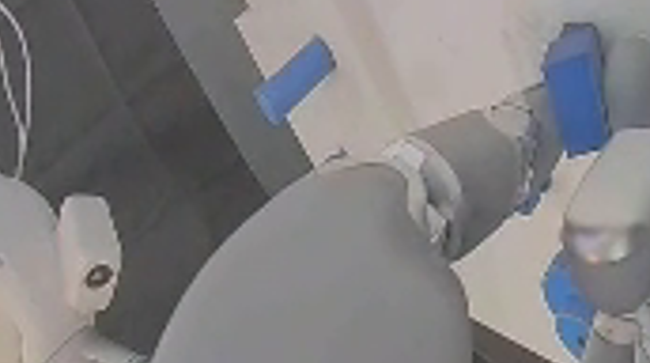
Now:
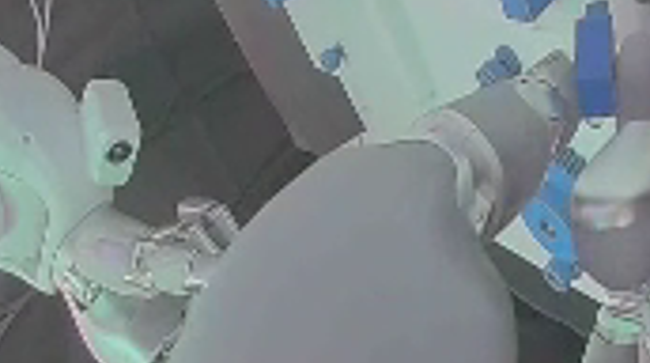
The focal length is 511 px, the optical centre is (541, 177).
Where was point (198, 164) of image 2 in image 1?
[188, 257]
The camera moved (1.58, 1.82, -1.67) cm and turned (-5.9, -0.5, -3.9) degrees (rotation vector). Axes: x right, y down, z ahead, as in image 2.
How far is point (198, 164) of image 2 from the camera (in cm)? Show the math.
In image 1: (188, 257)
Lens distortion: too large to triangulate
Estimated depth ≈ 106.3 cm
